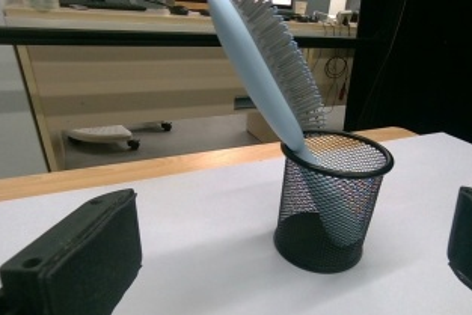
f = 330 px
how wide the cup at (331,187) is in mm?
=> 75 mm.
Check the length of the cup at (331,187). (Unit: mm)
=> 123 mm.
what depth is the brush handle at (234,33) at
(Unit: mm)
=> 188 mm.
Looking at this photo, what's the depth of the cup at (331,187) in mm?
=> 235 mm.
